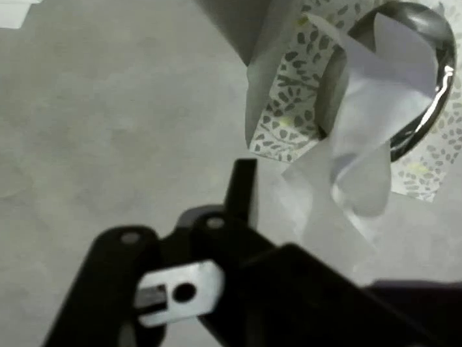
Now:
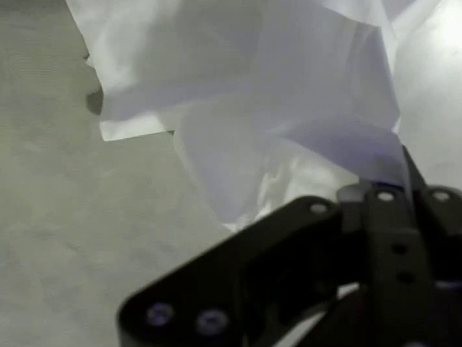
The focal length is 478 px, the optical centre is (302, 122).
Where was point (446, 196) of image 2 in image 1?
on the gripper
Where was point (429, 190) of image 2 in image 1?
on the gripper
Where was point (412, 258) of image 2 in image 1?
on the gripper
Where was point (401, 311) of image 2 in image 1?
on the gripper
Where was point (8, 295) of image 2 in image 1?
out of view
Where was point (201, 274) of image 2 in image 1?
on the gripper
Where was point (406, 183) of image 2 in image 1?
on the gripper
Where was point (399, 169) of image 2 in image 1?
on the gripper
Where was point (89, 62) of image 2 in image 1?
out of view
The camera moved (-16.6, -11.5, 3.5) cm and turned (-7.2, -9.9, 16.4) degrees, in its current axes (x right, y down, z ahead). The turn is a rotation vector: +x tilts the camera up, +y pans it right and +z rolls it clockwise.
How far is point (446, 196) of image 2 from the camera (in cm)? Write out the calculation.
Same point in image 1: it moves with the camera, so can't triangulate
Estimated depth ≈ 12.8 cm
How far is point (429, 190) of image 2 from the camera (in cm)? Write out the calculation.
Same point in image 1: it moves with the camera, so can't triangulate
Estimated depth ≈ 13.2 cm
